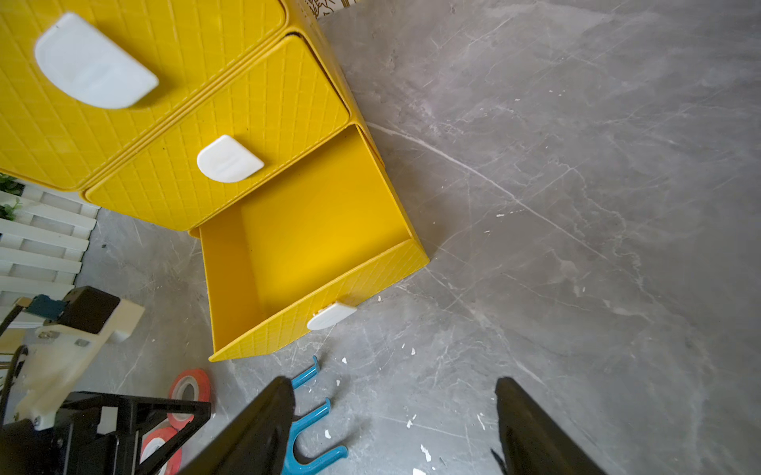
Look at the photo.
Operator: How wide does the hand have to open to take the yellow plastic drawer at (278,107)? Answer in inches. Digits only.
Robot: 2.8
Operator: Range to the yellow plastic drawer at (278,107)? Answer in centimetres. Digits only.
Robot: 18.7
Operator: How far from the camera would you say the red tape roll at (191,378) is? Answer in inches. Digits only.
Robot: 11.3
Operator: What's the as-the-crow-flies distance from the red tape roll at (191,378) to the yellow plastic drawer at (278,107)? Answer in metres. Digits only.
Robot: 0.281
